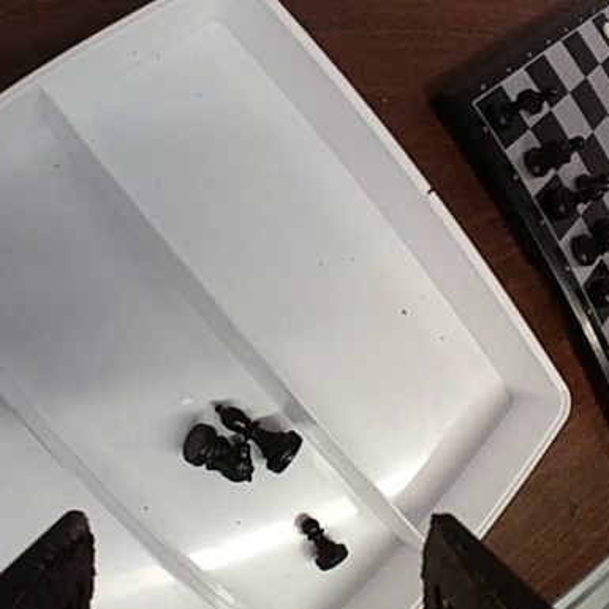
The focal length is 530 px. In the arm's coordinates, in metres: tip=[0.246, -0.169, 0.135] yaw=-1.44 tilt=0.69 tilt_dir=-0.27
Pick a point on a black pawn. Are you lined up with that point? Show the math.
Black pawn: pixel (332, 552)
Spot straight below the gripper: (169, 456)
Error right in the picture: about 0.070 m
Error up in the picture: about -0.046 m
Picture right, in the arm's axes = (cos(yaw), sin(yaw)) = (cos(-1.44), sin(-1.44)) = (0.130, -0.991)
Picture up, in the arm's axes = (-sin(yaw), cos(yaw)) = (0.991, 0.130)
Move = error right * picture right + error up * picture up = 0.070 * (0.130, -0.991) + (-0.046) * (0.991, 0.130) = (-0.036, -0.075) m
Goal = tip + move = (0.246, -0.169) + (-0.036, -0.075) = (0.210, -0.244) m
Length of the move = sqrt((-0.036)^2 + (-0.075)^2) = 0.083 m
Lined up (within 0.02 m)? 0.083 >= 0.02, so no
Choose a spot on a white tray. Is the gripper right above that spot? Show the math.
White tray: pixel (179, 225)
Spot straight below the gripper: (169, 456)
Error right in the picture: about 0.002 m
Error up in the picture: about 0.097 m
Picture right, in the arm's axes = (cos(yaw), sin(yaw)) = (cos(-1.44), sin(-1.44)) = (0.130, -0.991)
Picture up, in the arm's axes = (-sin(yaw), cos(yaw)) = (0.991, 0.130)
Move = error right * picture right + error up * picture up = 0.002 * (0.130, -0.991) + 0.097 * (0.991, 0.130) = (0.096, 0.011) m
Goal = tip + move = (0.246, -0.169) + (0.096, 0.011) = (0.342, -0.158) m
Length of the move = sqrt(0.096^2 + 0.011^2) = 0.097 m
Lined up (within 0.02 m)? 0.097 >= 0.02, so no
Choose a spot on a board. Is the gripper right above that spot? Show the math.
Board: pixel (565, 54)
Spot straight below the gripper: (169, 456)
Error right in the picture: about 0.259 m
Error up in the picture: about 0.246 m
Picture right, in the arm's axes = (cos(yaw), sin(yaw)) = (cos(-1.44), sin(-1.44)) = (0.130, -0.991)
Picture up, in the arm's axes = (-sin(yaw), cos(yaw)) = (0.991, 0.130)
Move = error right * picture right + error up * picture up = 0.259 * (0.130, -0.991) + 0.246 * (0.991, 0.130) = (0.277, -0.225) m
Goal = tip + move = (0.246, -0.169) + (0.277, -0.225) = (0.523, -0.394) m
Length of the move = sqrt(0.277^2 + (-0.225)^2) = 0.357 m
Lined up (within 0.02 m)? 0.357 >= 0.02, so no
